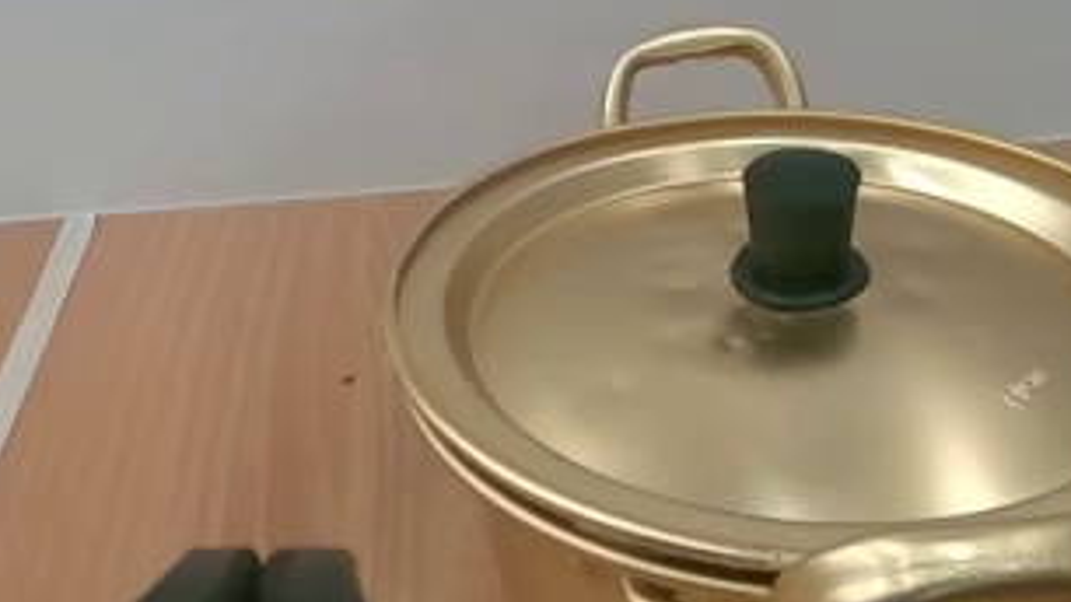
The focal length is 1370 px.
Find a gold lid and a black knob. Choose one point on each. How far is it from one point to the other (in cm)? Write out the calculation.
Gold lid: pixel (1023, 348), depth ≈ 26.0 cm
Black knob: pixel (796, 260), depth ≈ 27.0 cm
Difference in the image plane ≈ 4.4 cm
Depth difference = 27.0 − 26.0 = 1.0 cm
Total distance = √(difference in the image plane² + depth difference²) = √(4.4² + 1.0²) = 4.5 cm
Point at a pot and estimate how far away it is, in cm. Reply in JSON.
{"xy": [827, 407], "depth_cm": 24.8}
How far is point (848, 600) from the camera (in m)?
0.191
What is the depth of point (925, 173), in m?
0.329
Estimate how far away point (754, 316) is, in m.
0.271
